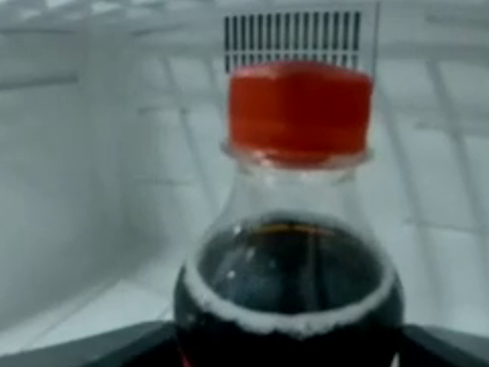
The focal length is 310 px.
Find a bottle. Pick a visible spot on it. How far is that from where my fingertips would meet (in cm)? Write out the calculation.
Where the fingertips would meet: pixel (270, 326), depth ~ 10.7 cm
Bottle: pixel (288, 317), depth ~ 5.7 cm
Forward = object depth - fingertip depth = 5.7 - 10.7 = -5.0 cm
Right of the fingertips ~ 0.7 cm
Down from the fingertips ~ -2.7 cm
Straight-line distance = sqrt(forward**2 + right**2 + down**2) = sqrt((-5.0)**2 + 0.7**2 + (-2.7)**2) = 5.7 cm
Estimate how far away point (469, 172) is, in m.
0.16
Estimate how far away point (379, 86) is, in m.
0.16
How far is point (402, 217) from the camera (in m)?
0.18
